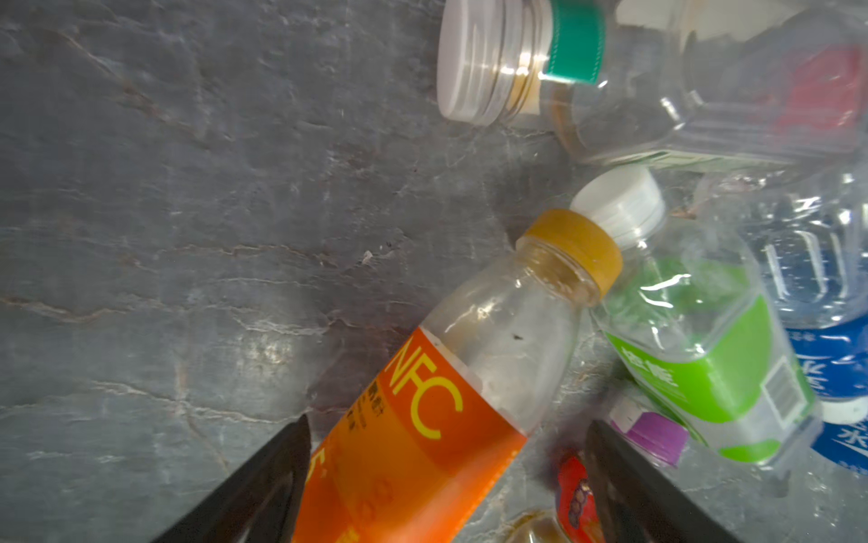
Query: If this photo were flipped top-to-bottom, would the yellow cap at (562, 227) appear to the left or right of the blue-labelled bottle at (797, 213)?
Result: left
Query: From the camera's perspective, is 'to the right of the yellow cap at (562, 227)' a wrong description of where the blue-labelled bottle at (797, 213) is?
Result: no
